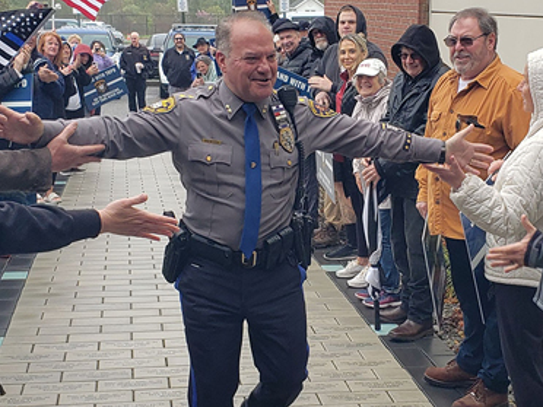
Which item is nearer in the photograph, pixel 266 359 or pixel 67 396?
pixel 266 359

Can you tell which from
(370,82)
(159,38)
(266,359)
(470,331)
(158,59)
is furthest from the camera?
(159,38)

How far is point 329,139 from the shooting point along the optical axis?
15.1ft

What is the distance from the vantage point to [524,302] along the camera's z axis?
4.71 meters

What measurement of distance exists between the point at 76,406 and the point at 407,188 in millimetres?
2794

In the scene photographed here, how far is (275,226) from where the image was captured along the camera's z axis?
4425mm

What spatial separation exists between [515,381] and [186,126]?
203 centimetres

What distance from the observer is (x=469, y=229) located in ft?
17.8

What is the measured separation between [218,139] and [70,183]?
11.3m

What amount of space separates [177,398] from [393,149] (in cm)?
235

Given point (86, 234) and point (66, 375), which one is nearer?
point (86, 234)

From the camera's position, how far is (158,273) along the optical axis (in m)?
9.51

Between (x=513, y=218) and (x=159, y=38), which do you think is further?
(x=159, y=38)

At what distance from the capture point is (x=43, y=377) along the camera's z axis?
646 centimetres

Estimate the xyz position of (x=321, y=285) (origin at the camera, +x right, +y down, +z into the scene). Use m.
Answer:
(0.46, 0.75, 9.01)

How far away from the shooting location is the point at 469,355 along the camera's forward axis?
6.12 metres

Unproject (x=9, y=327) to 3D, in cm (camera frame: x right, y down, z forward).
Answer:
(-200, 95, 764)

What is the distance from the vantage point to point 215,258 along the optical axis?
4.30 m

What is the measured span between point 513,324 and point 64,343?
3.67 metres

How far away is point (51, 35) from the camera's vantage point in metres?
13.8

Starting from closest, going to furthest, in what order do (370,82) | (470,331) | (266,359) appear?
(266,359), (470,331), (370,82)

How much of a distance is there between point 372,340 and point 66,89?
8.27m

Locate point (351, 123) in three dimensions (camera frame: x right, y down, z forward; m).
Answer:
(0.38, -0.38, 4.63)
